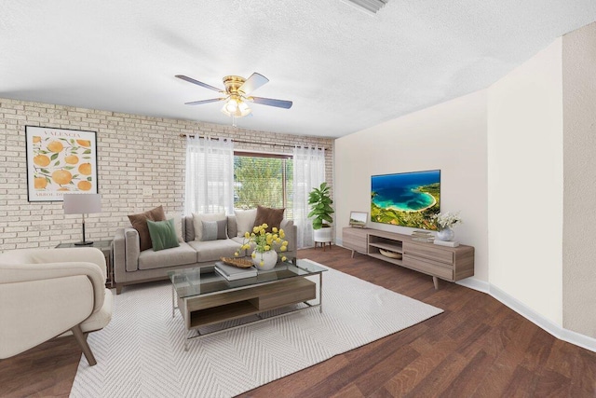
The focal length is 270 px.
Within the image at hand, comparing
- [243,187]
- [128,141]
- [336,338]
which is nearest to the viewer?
[336,338]

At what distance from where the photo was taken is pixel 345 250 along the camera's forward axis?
18.4 ft

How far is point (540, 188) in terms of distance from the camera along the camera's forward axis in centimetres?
254

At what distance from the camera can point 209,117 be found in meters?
4.54

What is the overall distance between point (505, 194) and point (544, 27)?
5.27ft

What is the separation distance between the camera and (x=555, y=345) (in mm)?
2168

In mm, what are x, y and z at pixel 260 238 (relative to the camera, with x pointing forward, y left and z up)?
(2734, 379, -393)

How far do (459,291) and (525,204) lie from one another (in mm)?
1267

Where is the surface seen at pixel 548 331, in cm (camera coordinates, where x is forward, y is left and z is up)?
(237, -218, -115)

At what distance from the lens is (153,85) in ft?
10.3

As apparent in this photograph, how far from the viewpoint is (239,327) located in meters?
2.37

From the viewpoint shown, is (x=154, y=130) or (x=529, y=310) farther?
(x=154, y=130)

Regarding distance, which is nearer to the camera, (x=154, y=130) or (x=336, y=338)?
(x=336, y=338)

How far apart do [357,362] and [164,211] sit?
3701mm

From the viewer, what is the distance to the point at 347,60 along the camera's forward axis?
261 cm

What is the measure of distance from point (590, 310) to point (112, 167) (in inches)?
226

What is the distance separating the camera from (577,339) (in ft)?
7.13

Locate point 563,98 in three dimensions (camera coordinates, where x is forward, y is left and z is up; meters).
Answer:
(2.29, -2.24, 0.85)

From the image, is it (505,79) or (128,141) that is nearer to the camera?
(505,79)

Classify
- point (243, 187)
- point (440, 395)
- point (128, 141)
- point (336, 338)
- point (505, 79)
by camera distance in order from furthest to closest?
point (243, 187)
point (128, 141)
point (505, 79)
point (336, 338)
point (440, 395)

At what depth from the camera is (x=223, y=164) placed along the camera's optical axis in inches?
198

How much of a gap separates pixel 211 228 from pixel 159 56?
8.21 ft

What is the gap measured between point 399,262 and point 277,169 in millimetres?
3061
